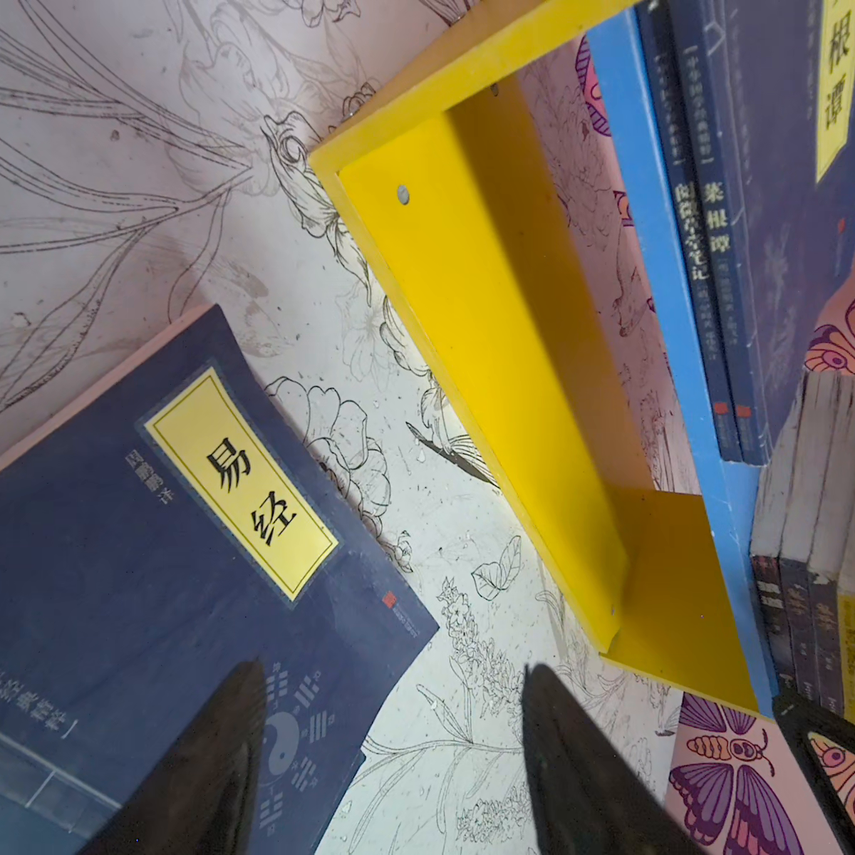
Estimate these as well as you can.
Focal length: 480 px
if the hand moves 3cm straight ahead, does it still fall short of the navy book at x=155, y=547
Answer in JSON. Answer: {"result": true}
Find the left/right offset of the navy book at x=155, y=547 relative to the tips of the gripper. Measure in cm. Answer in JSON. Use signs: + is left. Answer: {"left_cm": 7.6}
